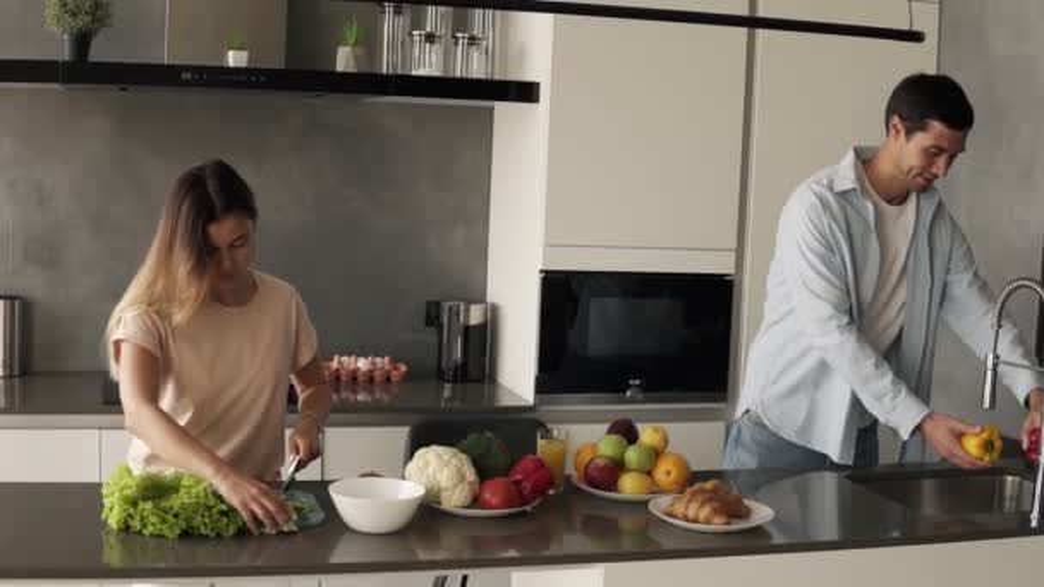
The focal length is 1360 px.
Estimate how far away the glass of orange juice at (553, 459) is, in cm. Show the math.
Edge pixels: (554, 429), (554, 490)
True span ≈ 12.4 cm
Apparent span = 490 − 429 = 61 px
Distance from the camera = focal length × true span / apparent span = 1360 × 12.4 / 61 = 276.5 cm
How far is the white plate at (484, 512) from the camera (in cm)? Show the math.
Edge pixels: (427, 505), (541, 501)
True span ≈ 21.1 cm
Apparent span = √((541 − 427)² + (505 − 501)²) = 114 px
Distance from the camera = focal length × true span / apparent span = 1360 × 21.1 / 114 = 251.7 cm
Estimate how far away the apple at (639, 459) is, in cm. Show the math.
Edge pixels: (623, 458), (656, 458)
True span ≈ 6.6 cm
Apparent span = 656 − 623 = 33 px
Distance from the camera = focal length × true span / apparent span = 1360 × 6.6 / 33 = 272.0 cm
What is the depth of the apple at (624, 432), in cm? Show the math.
Edge pixels: (607, 426), (638, 439)
True span ≈ 7.1 cm
Apparent span = √((638 − 607)² + (439 − 426)²) = 34 px
Distance from the camera = focal length × true span / apparent span = 1360 × 7.1 / 34 = 284.0 cm
